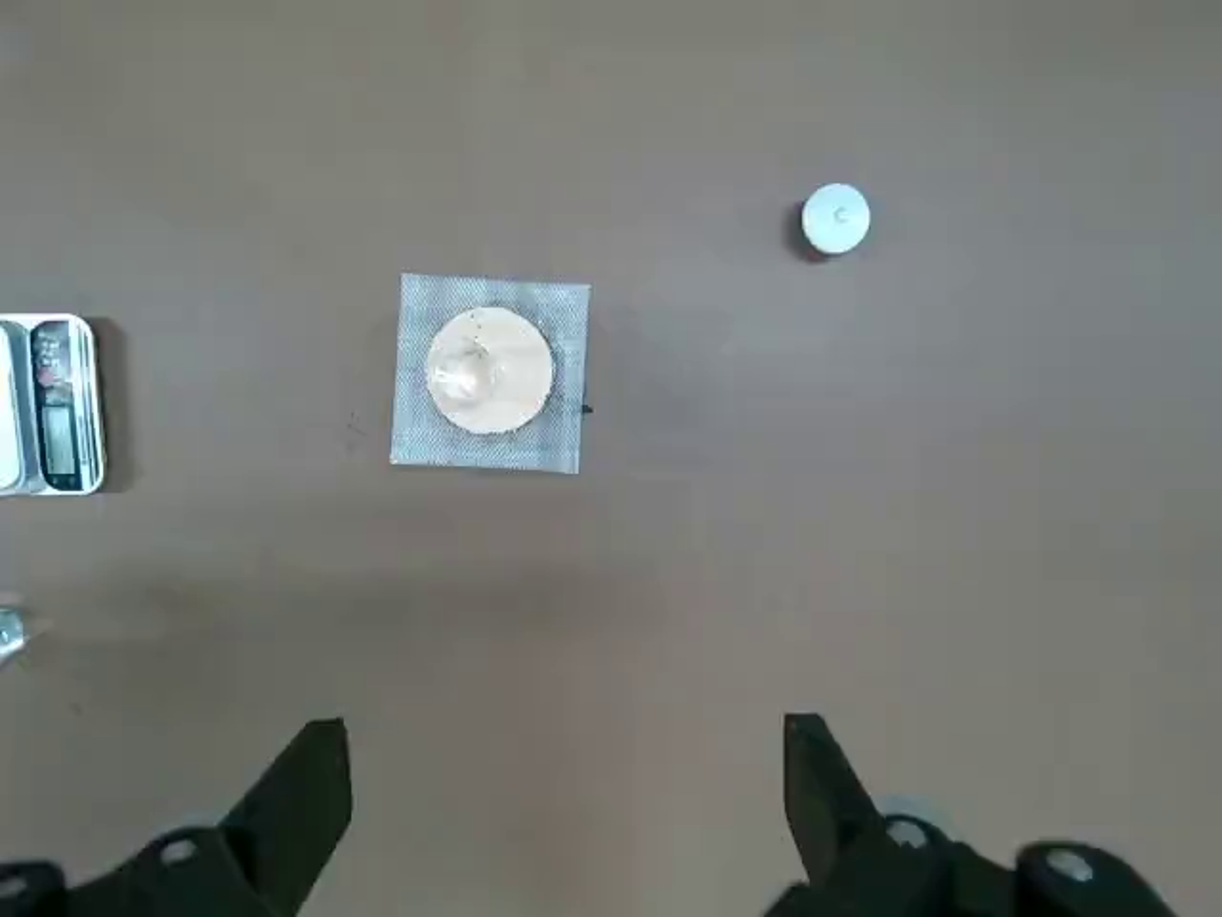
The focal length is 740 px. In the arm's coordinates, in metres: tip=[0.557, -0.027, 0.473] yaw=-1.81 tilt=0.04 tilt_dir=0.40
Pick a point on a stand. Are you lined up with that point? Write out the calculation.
Stand: at (487, 373)
Where the gripper would land: (620, 481)
Gap right in the image ~ -0.084 m
Gap up in the image ~ 0.086 m
Image right, in the arm's axes = (cos(yaw), sin(yaw)) = (cos(-1.81), sin(-1.81)) = (-0.237, -0.972)
Image up, in the arm's axes = (-sin(yaw), cos(yaw)) = (0.972, -0.237)
Move = gap right * image right + gap up * image up = -0.084 * (-0.237, -0.972) + 0.086 * (0.972, -0.237) = (0.103, 0.061) m
Goal = tip + move = (0.557, -0.027) + (0.103, 0.061) = (0.660, 0.034) m
Length of the move = sqrt(0.103**2 + 0.061**2) = 0.120 m
Lined up (within 0.02 m)? 0.120 >= 0.02, so no
